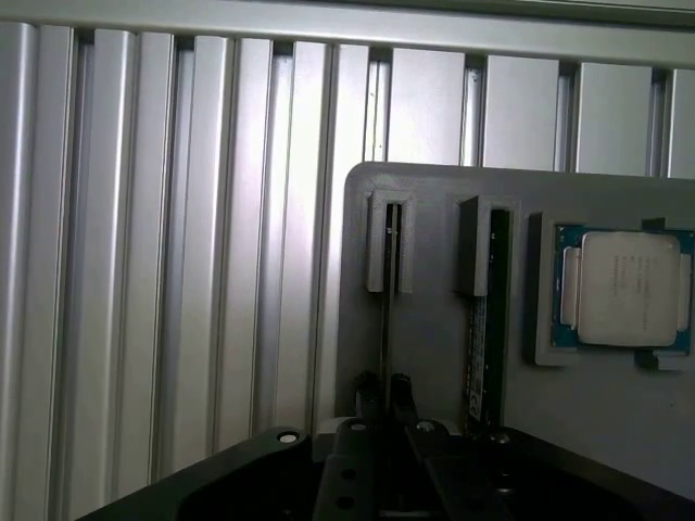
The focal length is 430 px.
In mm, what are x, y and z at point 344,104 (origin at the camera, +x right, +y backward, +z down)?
(-1, -174, -66)

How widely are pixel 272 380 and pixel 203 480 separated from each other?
0.305ft

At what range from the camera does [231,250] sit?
0.568 ft

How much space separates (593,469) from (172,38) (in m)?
0.200

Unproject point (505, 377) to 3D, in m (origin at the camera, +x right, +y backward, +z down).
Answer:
(0.053, -0.142, 0.037)

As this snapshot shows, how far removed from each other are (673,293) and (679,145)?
0.221 feet

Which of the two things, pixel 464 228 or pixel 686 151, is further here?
pixel 686 151

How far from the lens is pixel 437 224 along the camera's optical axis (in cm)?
16.5

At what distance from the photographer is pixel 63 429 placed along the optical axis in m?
0.169

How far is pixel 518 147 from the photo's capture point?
174 millimetres

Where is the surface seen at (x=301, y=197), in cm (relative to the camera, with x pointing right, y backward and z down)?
(-1.8, -17.4, -2.8)

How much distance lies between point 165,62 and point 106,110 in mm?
31

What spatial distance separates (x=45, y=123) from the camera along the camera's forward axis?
6.70 inches

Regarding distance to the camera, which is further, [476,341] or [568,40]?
[568,40]

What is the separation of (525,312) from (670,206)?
0.239 ft

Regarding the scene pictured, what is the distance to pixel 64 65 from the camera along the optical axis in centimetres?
17.1

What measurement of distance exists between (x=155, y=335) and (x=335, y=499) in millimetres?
122

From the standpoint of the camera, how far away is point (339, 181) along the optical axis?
17.4 centimetres

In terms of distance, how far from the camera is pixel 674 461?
0.167m

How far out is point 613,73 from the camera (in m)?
0.176
